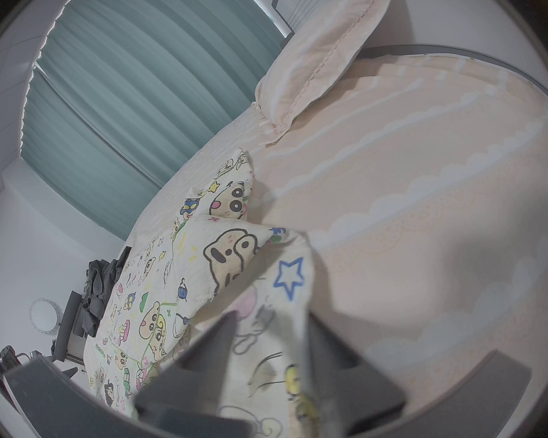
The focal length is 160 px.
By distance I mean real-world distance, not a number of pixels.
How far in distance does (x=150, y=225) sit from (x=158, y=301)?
0.532 meters

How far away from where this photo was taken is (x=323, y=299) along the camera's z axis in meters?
0.084

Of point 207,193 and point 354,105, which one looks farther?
point 207,193

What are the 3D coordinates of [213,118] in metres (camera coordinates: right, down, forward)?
(-0.486, -0.845, 1.190)

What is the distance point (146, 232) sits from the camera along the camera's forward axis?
51.8 centimetres

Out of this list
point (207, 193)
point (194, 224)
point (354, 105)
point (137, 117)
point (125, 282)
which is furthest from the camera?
point (137, 117)

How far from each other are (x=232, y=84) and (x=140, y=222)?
1.260 metres

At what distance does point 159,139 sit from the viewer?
3.965 feet

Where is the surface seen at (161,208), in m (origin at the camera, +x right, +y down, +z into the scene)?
(-0.471, -0.049, 0.595)

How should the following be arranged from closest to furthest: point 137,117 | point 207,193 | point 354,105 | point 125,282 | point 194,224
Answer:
point 194,224 → point 354,105 → point 207,193 → point 125,282 → point 137,117

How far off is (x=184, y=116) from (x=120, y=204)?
143.4 cm

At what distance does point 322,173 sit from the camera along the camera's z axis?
149 millimetres

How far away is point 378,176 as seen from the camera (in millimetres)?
111

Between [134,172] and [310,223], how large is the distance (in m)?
1.996

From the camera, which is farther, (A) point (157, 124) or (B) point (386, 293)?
(A) point (157, 124)

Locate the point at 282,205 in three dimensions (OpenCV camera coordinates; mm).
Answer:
(8, -13, 154)

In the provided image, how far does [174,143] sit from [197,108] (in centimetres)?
38.7

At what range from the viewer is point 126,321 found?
208 mm

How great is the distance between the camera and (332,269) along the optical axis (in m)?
0.092

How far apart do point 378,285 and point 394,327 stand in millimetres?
23

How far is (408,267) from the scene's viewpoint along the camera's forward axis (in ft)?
0.224

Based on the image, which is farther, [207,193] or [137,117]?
[137,117]

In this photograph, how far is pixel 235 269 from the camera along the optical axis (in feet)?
0.387
